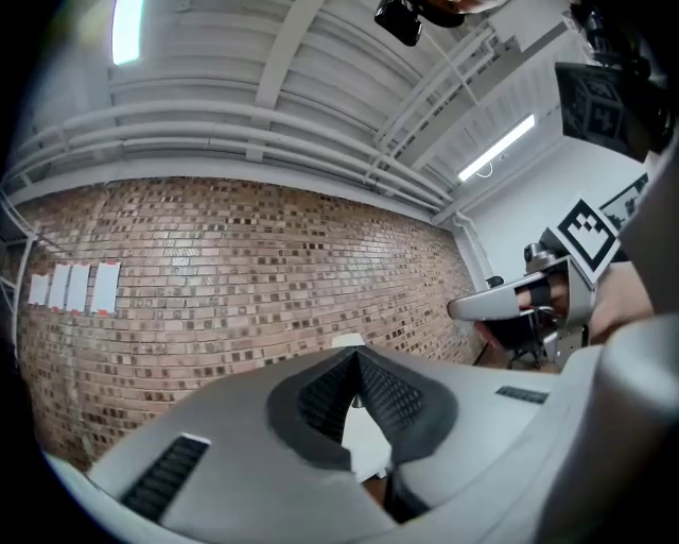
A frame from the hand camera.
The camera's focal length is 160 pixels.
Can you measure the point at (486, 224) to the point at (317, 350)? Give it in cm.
297.9 cm
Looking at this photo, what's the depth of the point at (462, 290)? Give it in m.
2.073 m
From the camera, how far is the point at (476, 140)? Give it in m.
1.535 m
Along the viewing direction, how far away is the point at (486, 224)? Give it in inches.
82.7 in
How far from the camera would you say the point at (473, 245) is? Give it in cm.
224.4 cm
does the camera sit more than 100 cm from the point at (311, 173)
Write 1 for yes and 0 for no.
1
